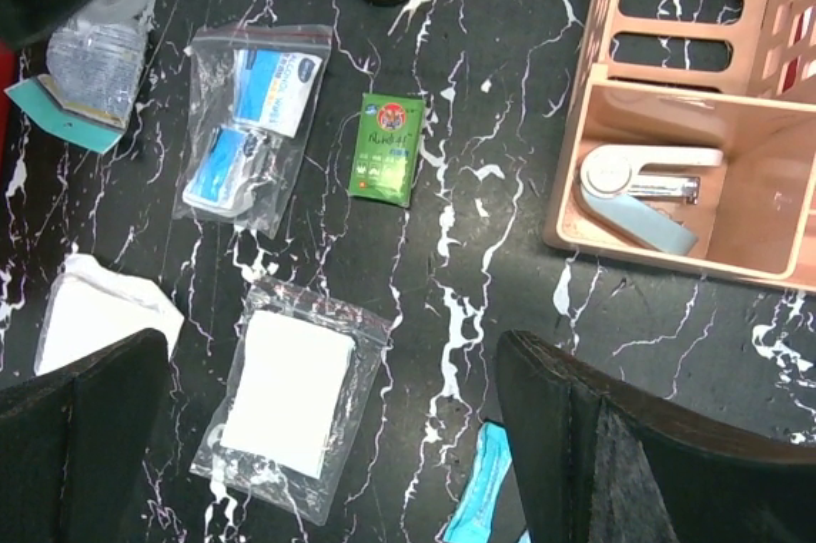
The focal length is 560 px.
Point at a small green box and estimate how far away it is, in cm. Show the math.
Location: (390, 120)
Opposite edges: (378, 200), (395, 98)
Apparent span = sqrt((395 - 378)^2 + (200 - 98)^2) = 103 px
True span ≈ 5.6 cm
Distance from the camera = focal length * true span / apparent span = 560 * 5.6 / 103 = 30.4 cm
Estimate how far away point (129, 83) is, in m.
0.356
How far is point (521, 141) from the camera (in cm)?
30.8
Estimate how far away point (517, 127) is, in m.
0.308
